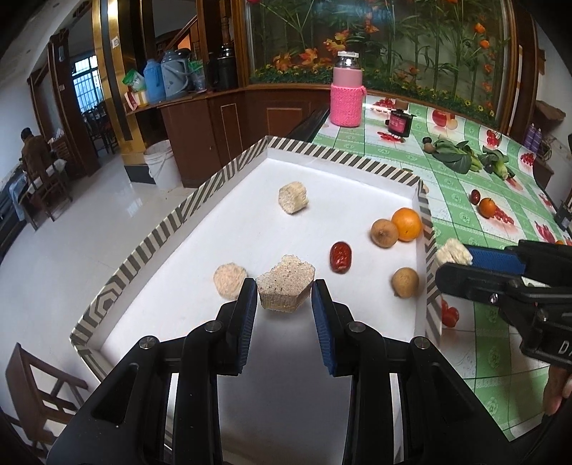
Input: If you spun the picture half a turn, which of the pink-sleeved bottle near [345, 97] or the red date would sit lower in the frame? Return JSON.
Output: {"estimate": "the pink-sleeved bottle"}
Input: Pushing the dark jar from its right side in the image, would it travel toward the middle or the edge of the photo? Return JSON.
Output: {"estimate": "the middle"}
